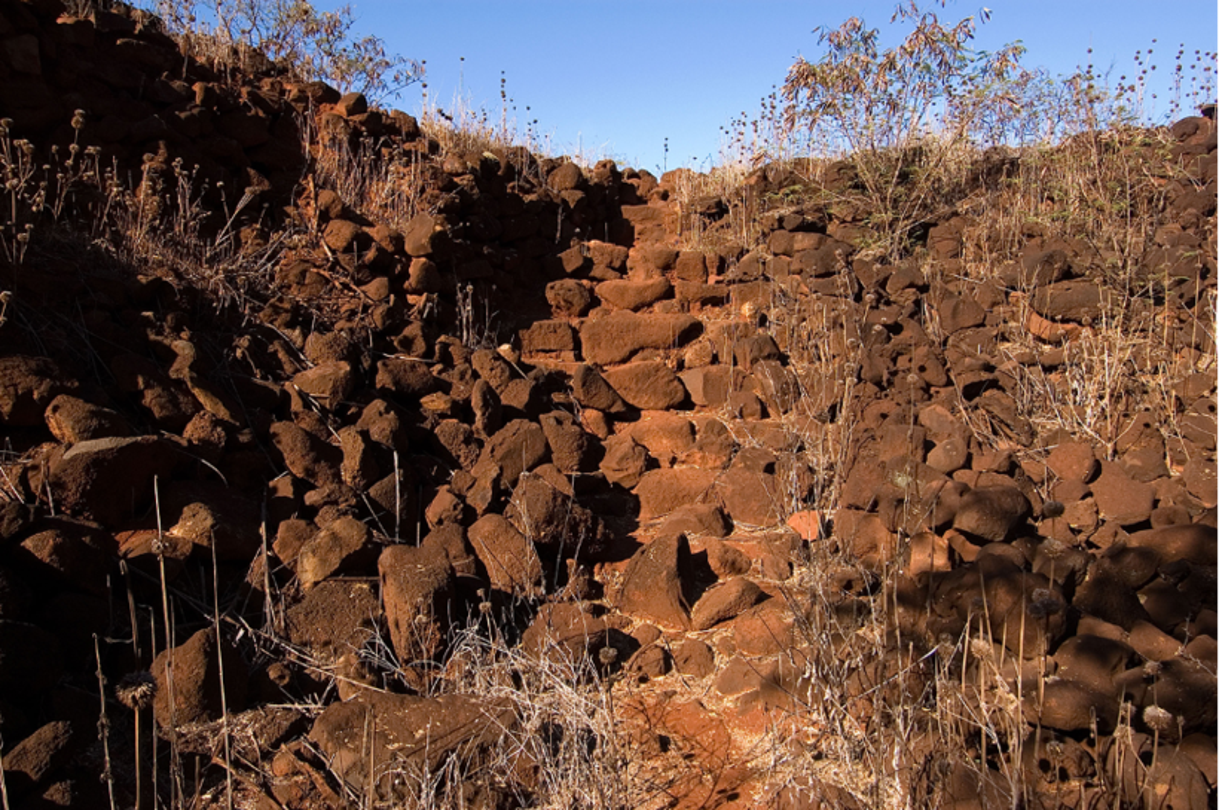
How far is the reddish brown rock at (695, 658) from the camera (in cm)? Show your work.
Endpoints: (672, 657), (714, 657)
Real span ≈ 17.1 cm
Span in the image = 714 - 672 = 42 px
Focal length ≈ 900 px
Depth = focal length * real span / span in the image = 900 * 17.1 / 42 = 366.4 cm
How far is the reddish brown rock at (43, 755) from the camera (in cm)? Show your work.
Endpoints: (4, 782), (74, 732)
Real span ≈ 24.3 cm
Span in the image = sqrt((74 - 4)^2 + (782 - 732)^2) = 86 px
Depth = focal length * real span / span in the image = 900 * 24.3 / 86 = 254.3 cm
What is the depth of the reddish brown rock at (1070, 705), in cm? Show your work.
Endpoints: (1024, 698), (1117, 714)
Real span ≈ 29.8 cm
Span in the image = sqrt((1117 - 1024)^2 + (714 - 698)^2) = 94 px
Depth = focal length * real span / span in the image = 900 * 29.8 / 94 = 285.3 cm
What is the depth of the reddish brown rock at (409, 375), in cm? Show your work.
Endpoints: (375, 376), (435, 383)
Real span ≈ 37.1 cm
Span in the image = sqrt((435 - 375)^2 + (383 - 376)^2) = 60 px
Depth = focal length * real span / span in the image = 900 * 37.1 / 60 = 556.5 cm
